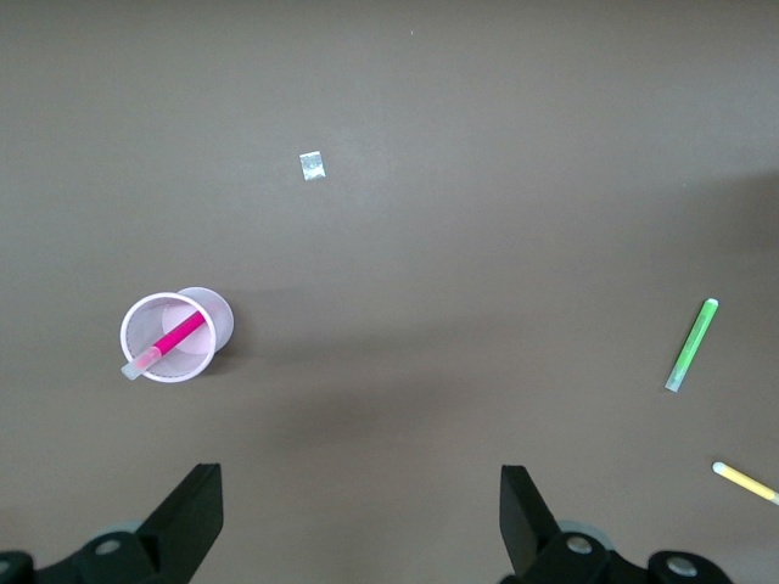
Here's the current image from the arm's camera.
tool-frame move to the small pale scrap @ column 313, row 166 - Left 8.2 cm, up 17.9 cm, forward 39.4 cm.
